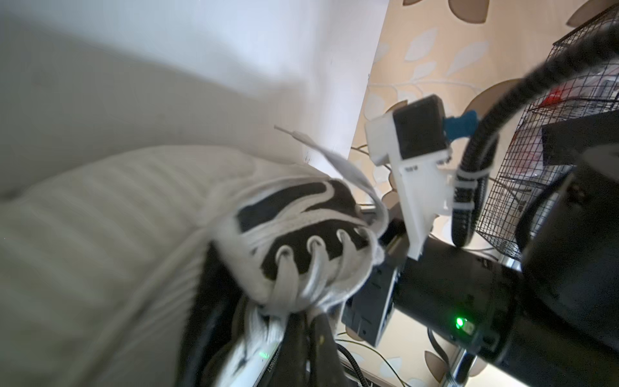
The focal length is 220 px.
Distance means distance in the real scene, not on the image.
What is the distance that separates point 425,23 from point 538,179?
375 millimetres

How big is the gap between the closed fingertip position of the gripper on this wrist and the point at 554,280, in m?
0.13

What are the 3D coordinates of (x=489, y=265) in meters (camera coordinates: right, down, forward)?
(0.128, 0.048, 0.153)

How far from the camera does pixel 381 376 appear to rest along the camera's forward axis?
0.65 metres

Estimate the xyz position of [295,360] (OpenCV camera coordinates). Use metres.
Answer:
(-0.004, 0.047, 0.064)

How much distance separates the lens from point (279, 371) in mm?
60

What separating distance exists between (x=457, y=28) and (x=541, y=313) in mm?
552

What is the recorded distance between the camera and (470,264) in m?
0.15

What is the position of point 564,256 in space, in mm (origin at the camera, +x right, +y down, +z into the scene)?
(126, 29, 106)

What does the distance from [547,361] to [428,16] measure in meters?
0.59

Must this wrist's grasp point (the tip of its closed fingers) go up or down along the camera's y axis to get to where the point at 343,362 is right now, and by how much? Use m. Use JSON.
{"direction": "down", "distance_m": 0.385}

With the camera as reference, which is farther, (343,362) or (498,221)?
(343,362)

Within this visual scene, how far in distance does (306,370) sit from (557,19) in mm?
688

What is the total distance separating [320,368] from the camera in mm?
61

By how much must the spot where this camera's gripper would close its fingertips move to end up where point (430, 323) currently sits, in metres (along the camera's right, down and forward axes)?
(0.089, 0.039, 0.062)

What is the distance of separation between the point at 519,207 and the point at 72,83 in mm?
644

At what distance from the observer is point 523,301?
129mm

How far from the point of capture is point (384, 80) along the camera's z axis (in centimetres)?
52.3

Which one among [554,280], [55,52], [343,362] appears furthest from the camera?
[343,362]

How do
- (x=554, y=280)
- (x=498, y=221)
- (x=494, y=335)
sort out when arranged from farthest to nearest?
(x=498, y=221) → (x=494, y=335) → (x=554, y=280)

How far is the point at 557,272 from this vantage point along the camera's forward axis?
10.9cm

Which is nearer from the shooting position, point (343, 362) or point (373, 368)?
point (343, 362)

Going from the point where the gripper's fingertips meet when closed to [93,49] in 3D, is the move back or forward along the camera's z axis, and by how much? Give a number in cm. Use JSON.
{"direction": "back", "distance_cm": 4.5}

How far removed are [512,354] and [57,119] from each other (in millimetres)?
222

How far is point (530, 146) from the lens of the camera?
0.38 metres

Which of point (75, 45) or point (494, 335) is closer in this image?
point (75, 45)

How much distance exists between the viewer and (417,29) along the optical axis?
0.48 m
